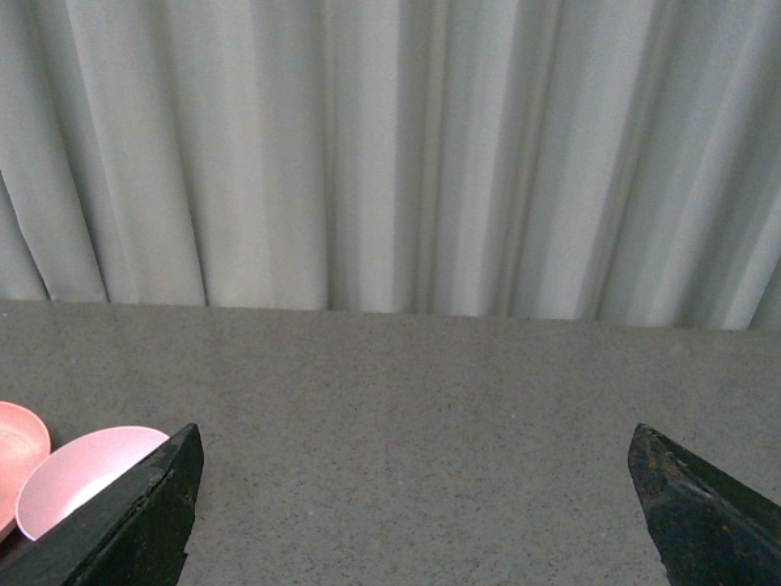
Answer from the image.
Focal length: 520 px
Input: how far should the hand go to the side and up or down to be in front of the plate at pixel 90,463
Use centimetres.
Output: left by 24.6 centimeters, then down by 26.4 centimeters
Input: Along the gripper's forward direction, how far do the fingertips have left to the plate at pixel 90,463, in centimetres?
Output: 25.1 centimeters
